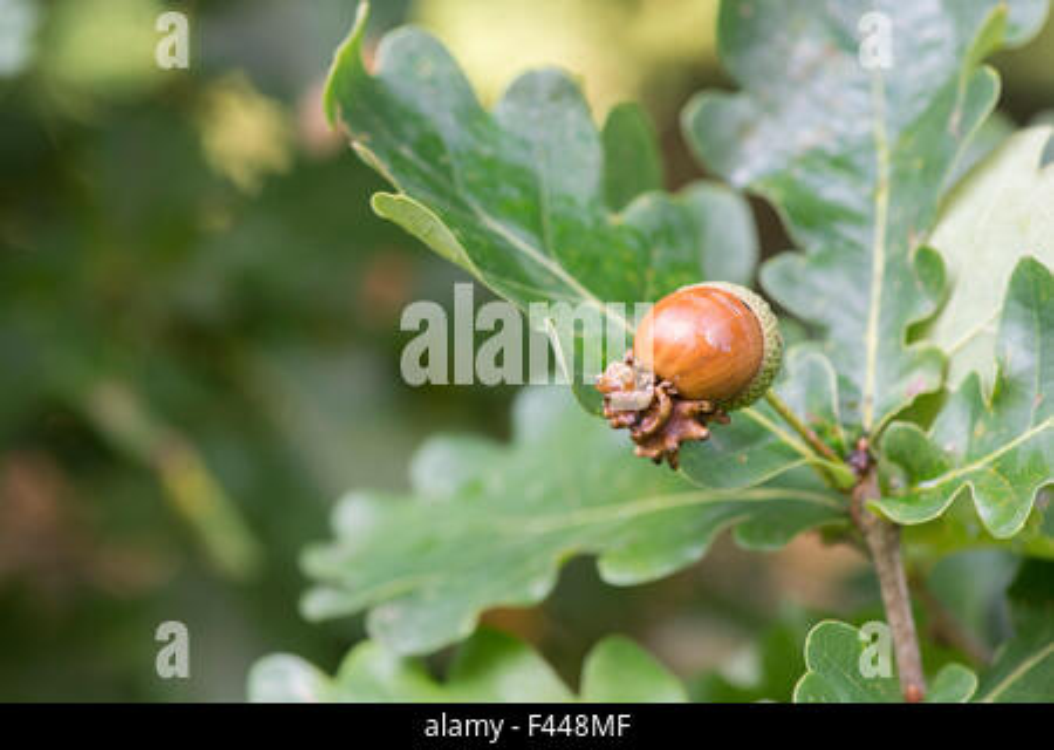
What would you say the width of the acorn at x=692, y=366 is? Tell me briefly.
The acorn at x=692, y=366 is roughly 1.6 centimetres across.

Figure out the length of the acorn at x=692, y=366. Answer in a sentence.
In real life, the acorn at x=692, y=366 is about 2.5 centimetres long.

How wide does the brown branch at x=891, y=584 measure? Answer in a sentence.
The physical width of the brown branch at x=891, y=584 comes out to 0.4 centimetres.

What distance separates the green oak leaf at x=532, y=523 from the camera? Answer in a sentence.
From where the picture was taken, the green oak leaf at x=532, y=523 is about 31.2 centimetres away.

